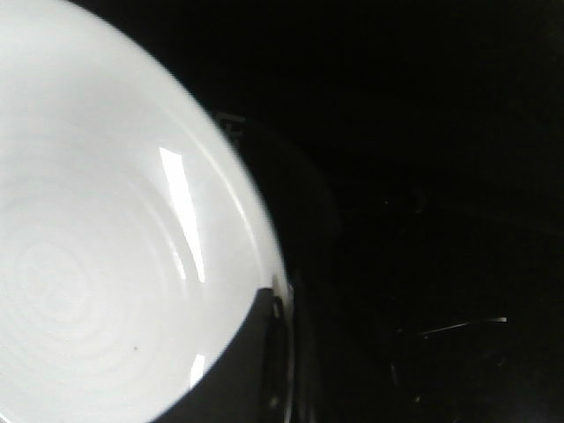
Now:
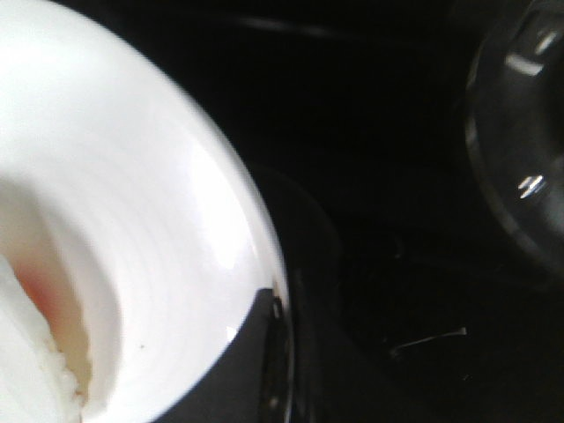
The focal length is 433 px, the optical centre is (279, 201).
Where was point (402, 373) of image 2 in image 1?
[464, 306]
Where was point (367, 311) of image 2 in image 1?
[422, 232]
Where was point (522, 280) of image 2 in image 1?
out of view
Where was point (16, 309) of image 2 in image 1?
out of view
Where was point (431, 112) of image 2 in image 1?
out of view
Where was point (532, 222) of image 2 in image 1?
out of view
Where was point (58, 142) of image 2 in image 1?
out of view
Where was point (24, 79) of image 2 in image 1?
out of view
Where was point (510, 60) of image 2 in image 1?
out of view
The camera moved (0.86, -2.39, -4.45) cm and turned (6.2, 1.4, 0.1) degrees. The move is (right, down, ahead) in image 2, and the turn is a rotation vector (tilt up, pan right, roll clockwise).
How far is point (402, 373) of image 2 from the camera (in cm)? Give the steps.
Match in image 1: (464, 306)
Lens distortion: small
With the camera's turn undone = (464, 306) rotated by (-6.2, -1.4, -0.1) degrees = (458, 355)
Parallax in x = 458 - 402 = 56 px
Pixels from centre = 458 - 279 = 179 px
Depth = (focal length * move right - pixels from centre * move ahead) / parallax = (433 * 0.86 - 179 * (-4.45)) / 56 = (372.38 - (-796.55)) / 56 = 1168.93 / 56 = 20.9 cm
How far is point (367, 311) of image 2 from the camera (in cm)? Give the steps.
Match in image 1: (422, 232)
Lens distortion: small
With the camera's turn undone = (422, 232) rotated by (-6.2, -1.4, -0.1) degrees = (412, 279)
Parallax in x = 412 - 367 = 45 px
Pixels from centre = 412 - 279 = 133 px
Depth = (focal length * move right - pixels from centre * move ahead) / parallax = (433 * 0.86 - 133 * (-4.45)) / 45 = (372.38 - (-591.85)) / 45 = 964.23 / 45 = 21.4 cm
